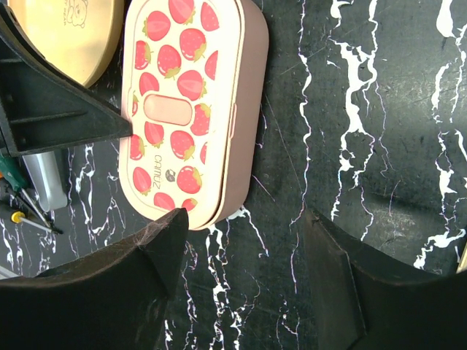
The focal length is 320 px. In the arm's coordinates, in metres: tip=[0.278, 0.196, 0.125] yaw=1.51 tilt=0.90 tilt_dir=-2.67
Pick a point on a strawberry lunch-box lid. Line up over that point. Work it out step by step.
Strawberry lunch-box lid: at (193, 57)
Where the gripper would land: (324, 184)
Offset right in the image: about -0.079 m
Offset up in the image: about 0.092 m
Image right, in the arm's axes = (cos(yaw), sin(yaw)) = (cos(1.51), sin(1.51)) = (0.061, 0.998)
Image up, in the arm's axes = (-sin(yaw), cos(yaw)) = (-0.998, 0.061)
Move = offset right * image right + offset up * image up = -0.079 * (0.061, 0.998) + 0.092 * (-0.998, 0.061) = (-0.097, -0.073) m
Target = tip + move = (0.278, 0.196) + (-0.097, -0.073) = (0.181, 0.123) m
Distance to move = sqrt((-0.097)^2 + (-0.073)^2) = 0.121 m
Lined up to begin with (within 0.02 m)? 0.121 >= 0.02, so no
